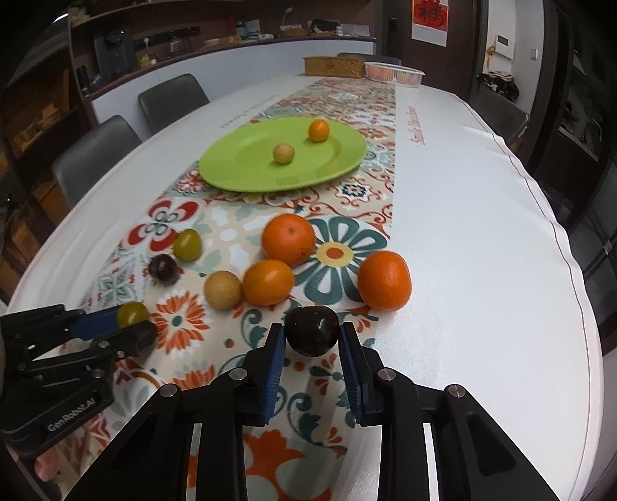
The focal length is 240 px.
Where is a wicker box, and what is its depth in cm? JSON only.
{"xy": [316, 65], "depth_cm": 75.4}
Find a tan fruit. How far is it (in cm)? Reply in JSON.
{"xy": [221, 286], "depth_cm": 14.9}
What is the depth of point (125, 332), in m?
0.110
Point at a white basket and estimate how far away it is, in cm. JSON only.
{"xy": [380, 72], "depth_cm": 69.2}
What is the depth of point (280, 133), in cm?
32.8
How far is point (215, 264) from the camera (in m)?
0.189
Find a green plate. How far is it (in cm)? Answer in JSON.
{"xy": [238, 162], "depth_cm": 28.2}
